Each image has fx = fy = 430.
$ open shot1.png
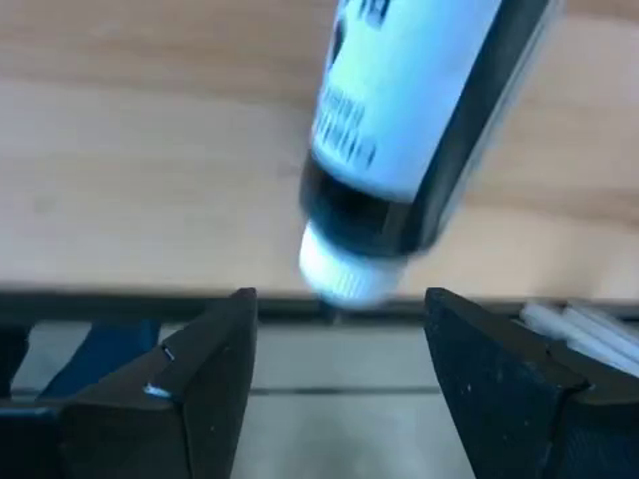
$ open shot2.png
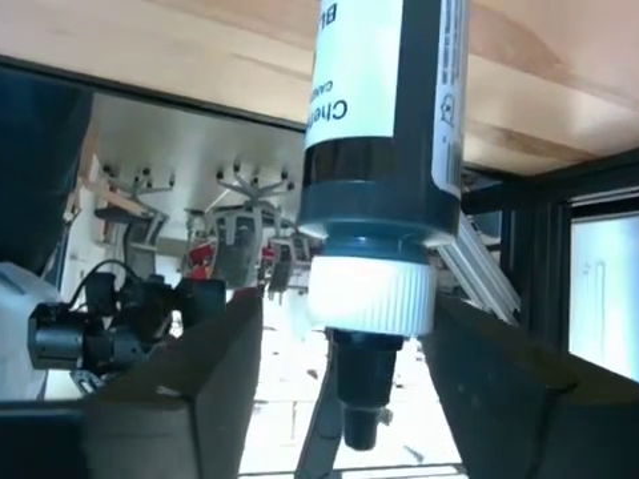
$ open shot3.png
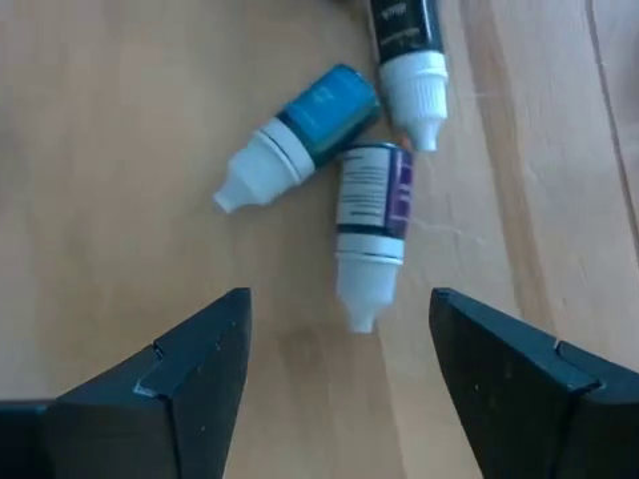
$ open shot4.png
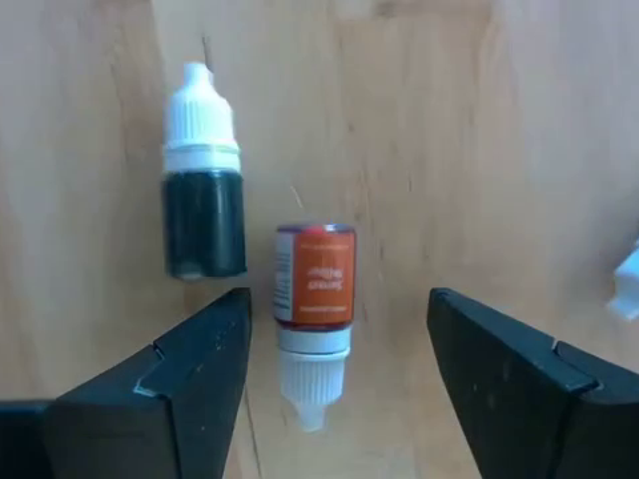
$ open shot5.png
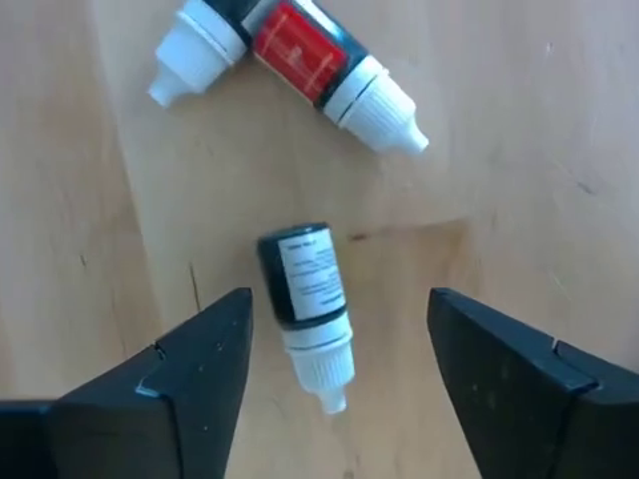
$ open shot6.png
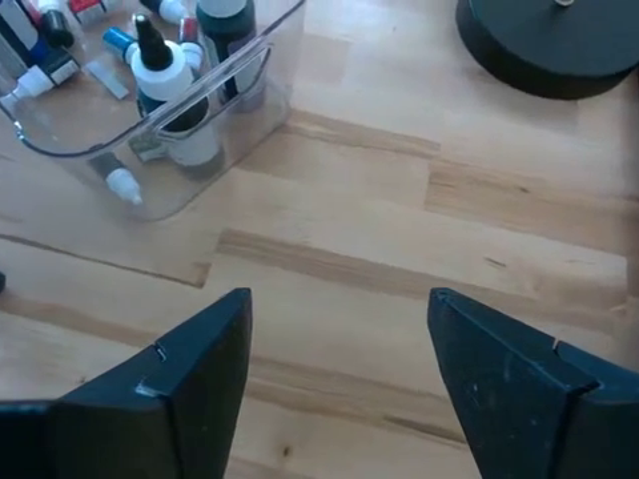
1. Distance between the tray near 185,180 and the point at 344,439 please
About 19.4 centimeters.
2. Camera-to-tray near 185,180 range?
Its depth is about 29.6 centimeters.
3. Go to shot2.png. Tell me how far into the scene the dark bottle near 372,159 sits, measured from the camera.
Estimated at 7.8 centimeters.
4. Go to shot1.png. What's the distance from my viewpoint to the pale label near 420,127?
About 6.8 centimeters from the camera.
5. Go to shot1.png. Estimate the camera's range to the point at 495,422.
Roughly 7.5 centimeters.
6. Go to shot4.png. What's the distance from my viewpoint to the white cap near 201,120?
It's about 9.6 centimeters away.
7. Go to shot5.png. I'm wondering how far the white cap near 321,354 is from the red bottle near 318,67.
Around 6.7 centimeters, point to point.
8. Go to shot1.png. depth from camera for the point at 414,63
That's 6.2 centimeters.
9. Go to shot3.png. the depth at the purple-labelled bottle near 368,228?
Roughly 10.9 centimeters.
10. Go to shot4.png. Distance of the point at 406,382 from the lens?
Depth: 11.3 centimeters.
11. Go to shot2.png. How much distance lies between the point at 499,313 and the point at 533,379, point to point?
Just about 22.9 centimeters.
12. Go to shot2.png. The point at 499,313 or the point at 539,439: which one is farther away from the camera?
The point at 499,313 is the farther one.
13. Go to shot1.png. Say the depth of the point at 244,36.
Looks like 8.8 centimeters.
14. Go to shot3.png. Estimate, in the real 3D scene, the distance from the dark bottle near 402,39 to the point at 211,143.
About 5.8 centimeters, straight-line.
